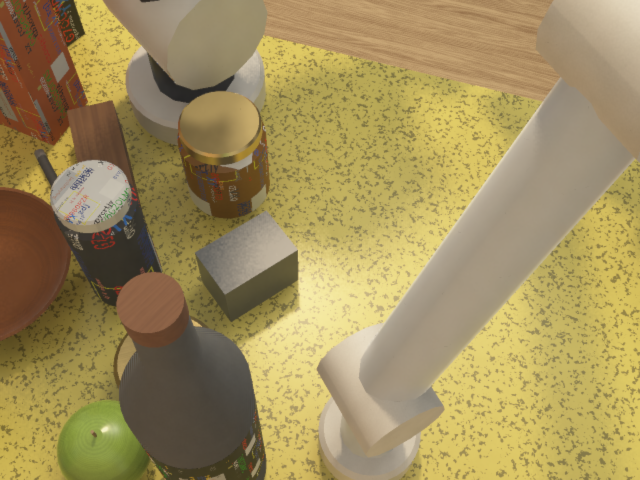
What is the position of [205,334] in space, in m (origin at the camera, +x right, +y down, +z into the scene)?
(-0.063, 0.052, 0.425)

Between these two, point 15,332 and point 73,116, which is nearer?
point 15,332

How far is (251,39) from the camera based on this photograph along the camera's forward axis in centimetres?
69.1

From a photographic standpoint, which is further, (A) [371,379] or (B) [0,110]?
(B) [0,110]

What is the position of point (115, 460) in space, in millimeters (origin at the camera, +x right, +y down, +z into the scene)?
(-145, 156, 552)

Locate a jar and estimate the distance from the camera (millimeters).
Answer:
(224, 154), 635 millimeters

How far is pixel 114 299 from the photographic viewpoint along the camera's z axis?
25.75 inches

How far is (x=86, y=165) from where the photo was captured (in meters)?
0.575

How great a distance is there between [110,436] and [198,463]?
0.432 ft

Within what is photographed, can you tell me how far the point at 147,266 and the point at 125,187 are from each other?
3.69 inches

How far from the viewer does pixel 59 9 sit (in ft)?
2.563

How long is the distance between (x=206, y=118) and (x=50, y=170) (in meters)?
0.182

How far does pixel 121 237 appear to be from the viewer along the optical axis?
0.578 metres

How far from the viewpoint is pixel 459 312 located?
405 millimetres

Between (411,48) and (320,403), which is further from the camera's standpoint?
(411,48)

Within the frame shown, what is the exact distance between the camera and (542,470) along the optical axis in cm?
61.0

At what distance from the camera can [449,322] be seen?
41.2 cm

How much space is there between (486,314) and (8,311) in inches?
17.30

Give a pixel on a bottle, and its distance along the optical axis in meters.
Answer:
(186,389), 0.400 meters
